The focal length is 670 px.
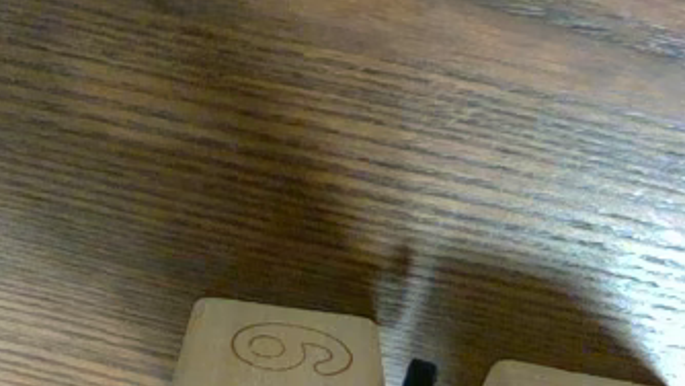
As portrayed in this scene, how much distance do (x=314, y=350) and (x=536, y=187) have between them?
0.130 ft

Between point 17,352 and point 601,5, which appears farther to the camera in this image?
point 17,352

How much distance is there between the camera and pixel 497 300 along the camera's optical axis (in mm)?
110

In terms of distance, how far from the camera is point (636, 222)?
0.105 metres

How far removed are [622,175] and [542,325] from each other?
27mm

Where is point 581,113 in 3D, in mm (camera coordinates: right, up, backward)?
(32, 11, -97)

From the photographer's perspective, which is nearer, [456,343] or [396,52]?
[396,52]

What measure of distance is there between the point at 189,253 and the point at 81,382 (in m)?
0.036

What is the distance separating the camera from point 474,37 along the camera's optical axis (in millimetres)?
92

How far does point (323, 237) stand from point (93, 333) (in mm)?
44

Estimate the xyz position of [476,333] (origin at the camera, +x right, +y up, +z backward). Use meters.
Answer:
(0.021, -0.023, -0.112)

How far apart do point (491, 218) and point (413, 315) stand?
2.0cm

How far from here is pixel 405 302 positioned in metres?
0.110

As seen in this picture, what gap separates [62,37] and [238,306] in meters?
0.049

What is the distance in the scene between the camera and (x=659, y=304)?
0.111 meters

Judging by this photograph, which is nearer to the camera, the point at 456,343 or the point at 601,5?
the point at 601,5

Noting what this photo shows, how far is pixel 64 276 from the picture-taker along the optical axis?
10.6cm

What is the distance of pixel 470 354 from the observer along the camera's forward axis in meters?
0.114

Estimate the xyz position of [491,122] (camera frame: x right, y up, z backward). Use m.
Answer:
(0.020, 0.010, -0.097)

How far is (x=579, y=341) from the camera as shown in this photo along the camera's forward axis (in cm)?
11.4

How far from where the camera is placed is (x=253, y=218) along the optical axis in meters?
0.102
